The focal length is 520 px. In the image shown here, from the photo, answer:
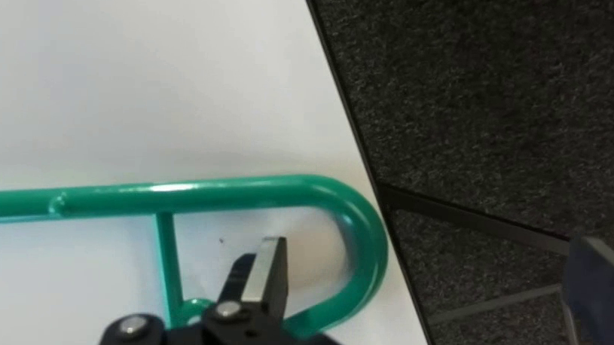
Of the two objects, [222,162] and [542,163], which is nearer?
[222,162]

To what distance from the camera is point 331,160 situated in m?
0.141

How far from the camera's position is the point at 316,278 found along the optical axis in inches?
6.27

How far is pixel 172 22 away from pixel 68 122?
0.040 metres

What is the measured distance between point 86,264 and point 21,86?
2.11 inches

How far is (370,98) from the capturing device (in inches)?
34.63

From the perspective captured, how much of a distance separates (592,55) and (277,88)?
0.869 meters

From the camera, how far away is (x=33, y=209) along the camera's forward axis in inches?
5.60

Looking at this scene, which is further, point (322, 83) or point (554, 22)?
point (554, 22)

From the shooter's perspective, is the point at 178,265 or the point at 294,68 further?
the point at 178,265

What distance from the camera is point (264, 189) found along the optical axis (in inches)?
5.58

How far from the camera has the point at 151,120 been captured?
141 mm

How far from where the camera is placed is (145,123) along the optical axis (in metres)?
0.141

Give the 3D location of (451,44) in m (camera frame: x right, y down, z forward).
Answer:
(0.239, -0.210, 0.850)

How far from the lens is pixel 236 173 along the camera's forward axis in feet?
0.473

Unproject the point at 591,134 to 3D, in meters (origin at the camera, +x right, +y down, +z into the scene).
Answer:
(0.488, -0.065, 0.876)

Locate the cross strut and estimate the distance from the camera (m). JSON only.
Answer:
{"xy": [169, 258], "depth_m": 0.153}

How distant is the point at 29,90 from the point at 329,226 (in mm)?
90
